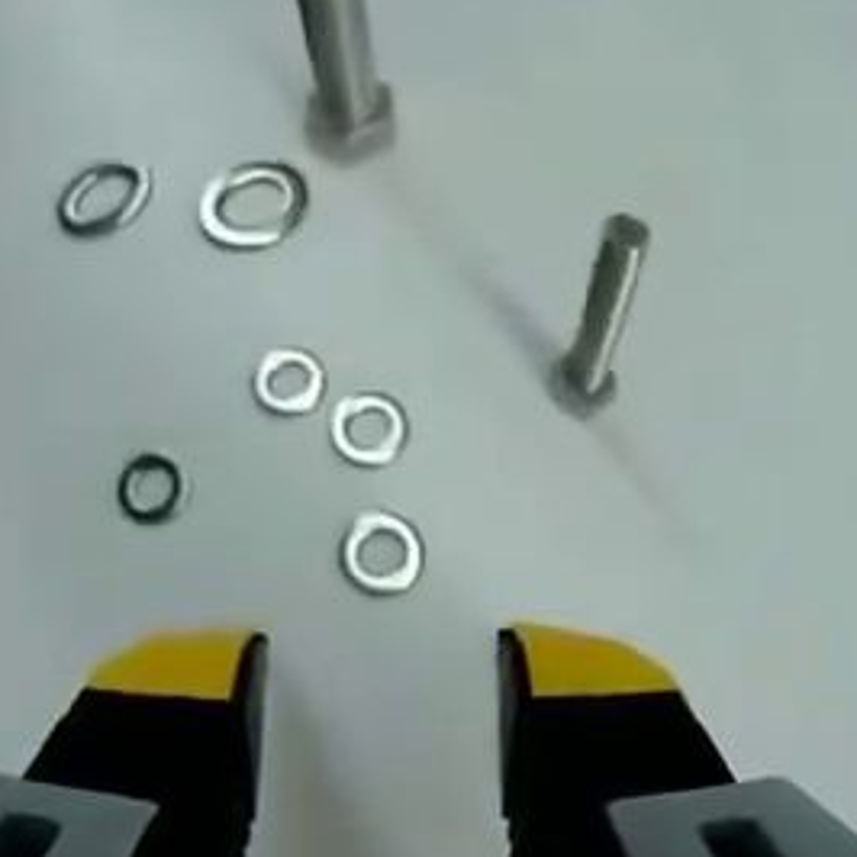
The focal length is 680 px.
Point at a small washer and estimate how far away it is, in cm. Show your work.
Position in the image: (375, 526)
Opposite edges: (383, 513), (383, 594)
Apparent size = 594 - 513 = 81 px
Physical size ≈ 1.9 cm
Distance from the camera = focal length * physical size / apparent size = 680 * 1.9 / 81 = 16.0 cm
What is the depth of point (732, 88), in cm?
22.0
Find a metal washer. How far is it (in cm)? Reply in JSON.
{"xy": [88, 223], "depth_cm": 22.0}
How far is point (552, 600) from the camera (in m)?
0.14
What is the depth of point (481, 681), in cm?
13.2
